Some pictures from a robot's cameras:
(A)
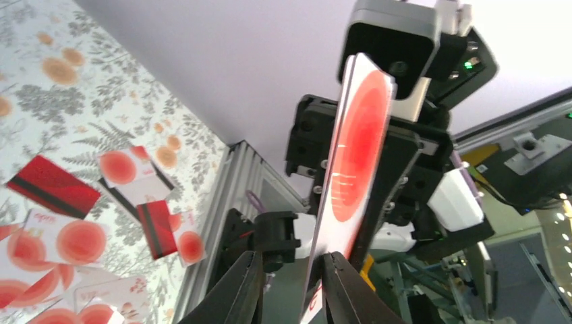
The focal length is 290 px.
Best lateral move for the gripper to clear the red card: right.
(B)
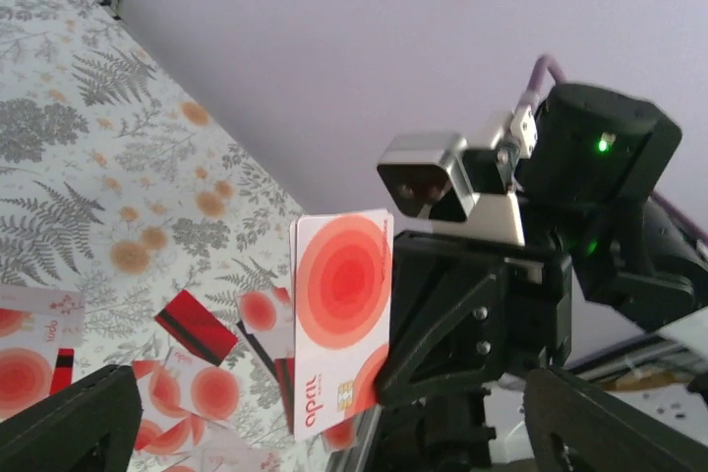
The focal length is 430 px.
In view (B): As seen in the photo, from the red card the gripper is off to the right.
